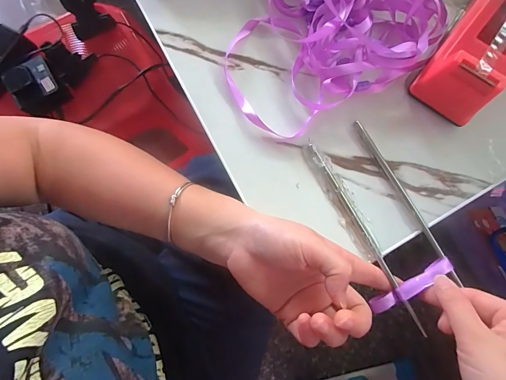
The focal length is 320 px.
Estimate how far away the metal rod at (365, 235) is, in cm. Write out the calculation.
Endpoints: (309, 144), (426, 334)
Actual size ~ 19.5 cm
Size in the image = sqrt((426 - 309)**2 + (334 - 144)**2) = 223 px
Depth = focal length * actual size / size in the image = 320 * 19.5 / 223 = 28.0 cm
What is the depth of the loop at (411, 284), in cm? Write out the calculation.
Endpoints: (371, 310), (451, 263)
Actual size ~ 7.7 cm
Size in the image = sqrt((451 - 371)**2 + (310 - 263)**2) = 93 px
Depth = focal length * actual size / size in the image = 320 * 7.7 / 93 = 26.5 cm
